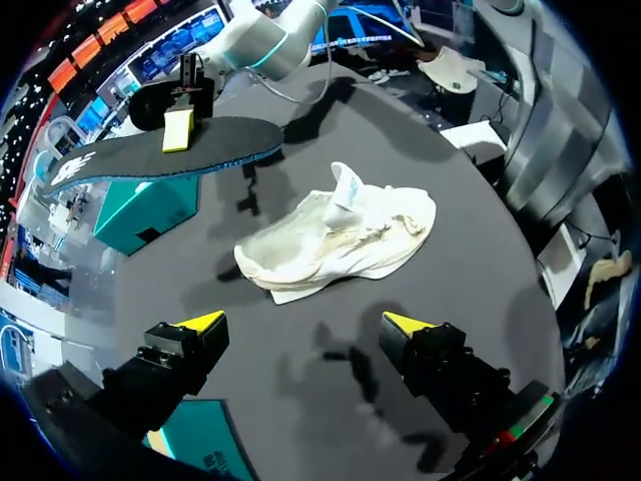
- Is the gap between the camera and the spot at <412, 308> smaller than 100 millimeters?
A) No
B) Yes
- A) No
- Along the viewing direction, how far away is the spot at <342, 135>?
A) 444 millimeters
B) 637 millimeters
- A) 444 millimeters
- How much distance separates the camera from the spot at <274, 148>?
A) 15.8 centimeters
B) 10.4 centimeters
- A) 15.8 centimeters
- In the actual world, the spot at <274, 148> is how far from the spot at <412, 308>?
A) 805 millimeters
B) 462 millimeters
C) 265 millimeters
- C) 265 millimeters
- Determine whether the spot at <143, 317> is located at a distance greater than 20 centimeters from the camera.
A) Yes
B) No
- A) Yes
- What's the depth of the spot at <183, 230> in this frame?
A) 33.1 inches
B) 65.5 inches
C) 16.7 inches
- C) 16.7 inches
